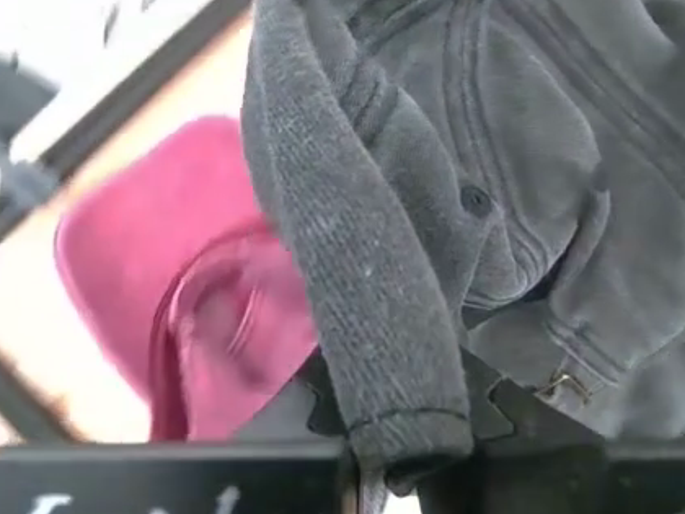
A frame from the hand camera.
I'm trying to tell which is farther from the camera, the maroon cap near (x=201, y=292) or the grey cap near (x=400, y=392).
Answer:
I think the maroon cap.
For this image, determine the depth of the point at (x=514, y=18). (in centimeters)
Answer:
15.5 centimeters, roughly.
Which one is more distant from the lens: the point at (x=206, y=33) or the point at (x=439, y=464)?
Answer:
The point at (x=206, y=33), by depth.
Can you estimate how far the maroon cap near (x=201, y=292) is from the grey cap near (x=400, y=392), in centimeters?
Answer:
Close to 27.7 centimeters.
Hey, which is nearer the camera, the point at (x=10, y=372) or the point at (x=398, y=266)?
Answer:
The closer one is the point at (x=398, y=266).
